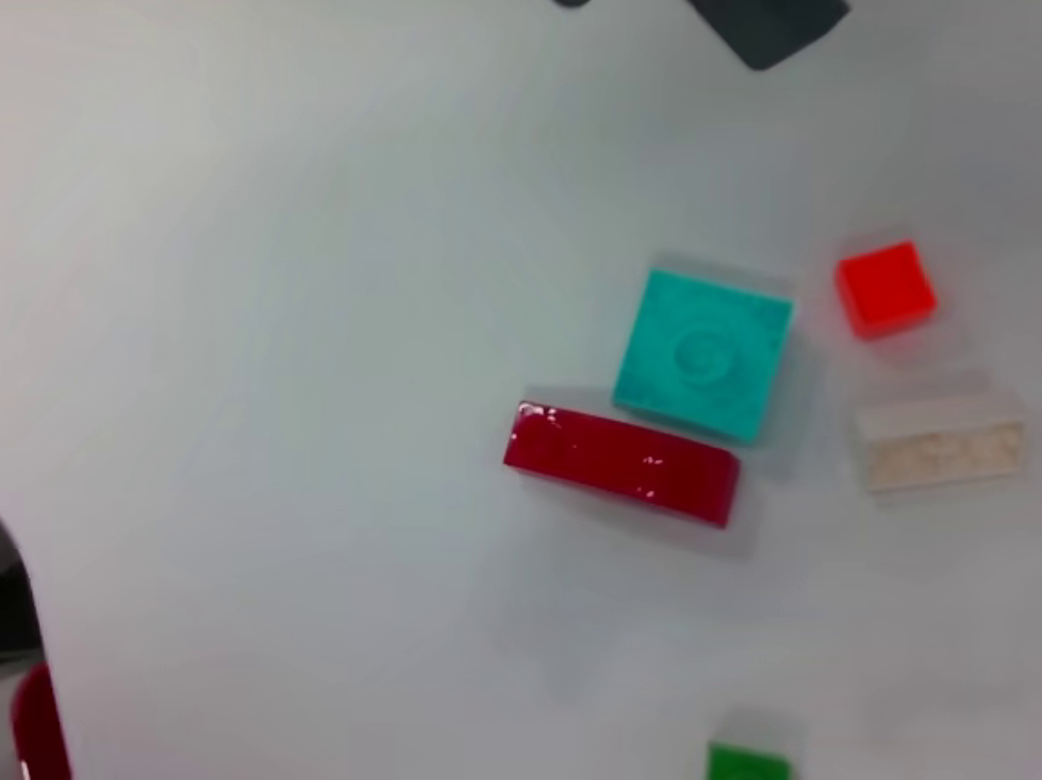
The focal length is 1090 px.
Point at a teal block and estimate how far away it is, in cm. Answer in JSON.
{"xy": [703, 352], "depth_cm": 23.9}
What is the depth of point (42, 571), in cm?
26.2
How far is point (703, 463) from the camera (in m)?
0.232
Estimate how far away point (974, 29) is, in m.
0.256
